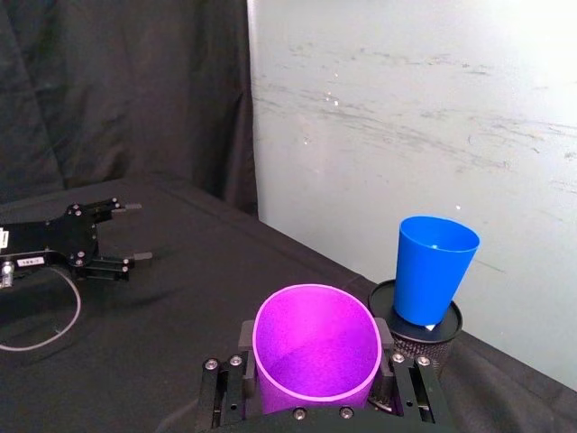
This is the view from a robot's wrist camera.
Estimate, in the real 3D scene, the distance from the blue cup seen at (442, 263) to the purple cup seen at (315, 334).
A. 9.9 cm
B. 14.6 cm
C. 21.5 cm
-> B.
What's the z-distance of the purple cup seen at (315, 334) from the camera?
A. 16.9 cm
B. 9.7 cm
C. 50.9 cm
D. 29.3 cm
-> A.
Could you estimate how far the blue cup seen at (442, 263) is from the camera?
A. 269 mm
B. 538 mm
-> A.
